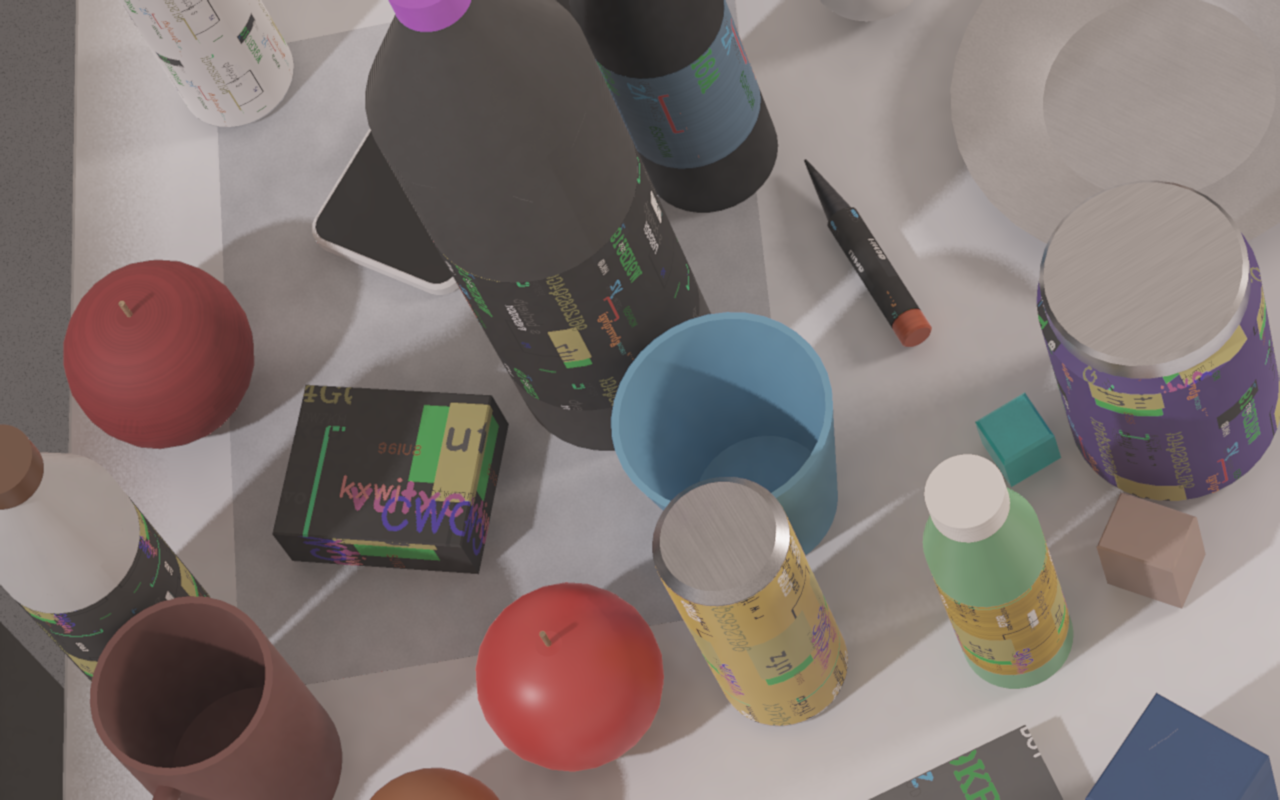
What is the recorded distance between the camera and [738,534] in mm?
1469

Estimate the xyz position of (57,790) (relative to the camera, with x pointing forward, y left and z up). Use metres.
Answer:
(2.527, 0.377, -0.252)

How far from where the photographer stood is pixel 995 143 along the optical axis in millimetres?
1658

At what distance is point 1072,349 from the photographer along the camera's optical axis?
4.891 ft

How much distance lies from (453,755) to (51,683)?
3.251ft

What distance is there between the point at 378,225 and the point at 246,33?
10.2 cm

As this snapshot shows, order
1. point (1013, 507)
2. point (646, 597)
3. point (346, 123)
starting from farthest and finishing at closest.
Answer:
point (346, 123)
point (646, 597)
point (1013, 507)

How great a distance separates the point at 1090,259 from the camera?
1.50 metres

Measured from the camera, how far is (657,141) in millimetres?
1638

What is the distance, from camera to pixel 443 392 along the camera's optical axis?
5.401 feet

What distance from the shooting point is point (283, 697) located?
1.54m

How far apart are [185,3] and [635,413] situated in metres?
0.28

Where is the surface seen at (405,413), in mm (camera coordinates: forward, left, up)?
(1645, 99, -6)

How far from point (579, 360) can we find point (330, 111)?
0.801 feet

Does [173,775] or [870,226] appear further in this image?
[870,226]

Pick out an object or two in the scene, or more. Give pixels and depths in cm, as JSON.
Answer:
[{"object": "marker", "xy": [871, 264], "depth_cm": 164.4}, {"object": "jar", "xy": [1159, 340], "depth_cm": 147.6}]

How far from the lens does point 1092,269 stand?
1495 mm

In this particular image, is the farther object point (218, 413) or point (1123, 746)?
point (218, 413)
